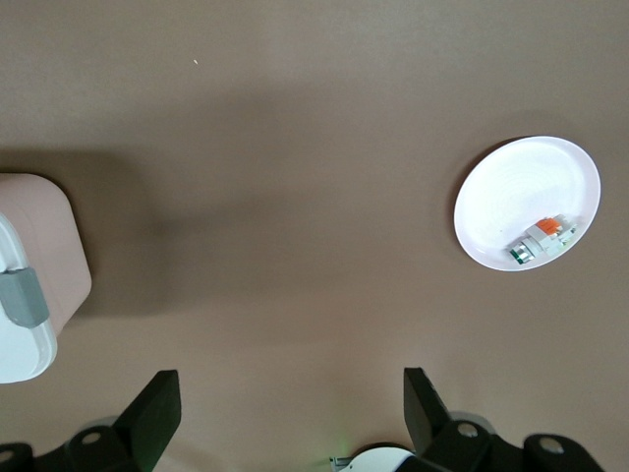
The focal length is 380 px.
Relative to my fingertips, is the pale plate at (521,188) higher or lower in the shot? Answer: higher
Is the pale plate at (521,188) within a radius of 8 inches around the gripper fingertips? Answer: no
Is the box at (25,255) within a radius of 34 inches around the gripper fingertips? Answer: yes
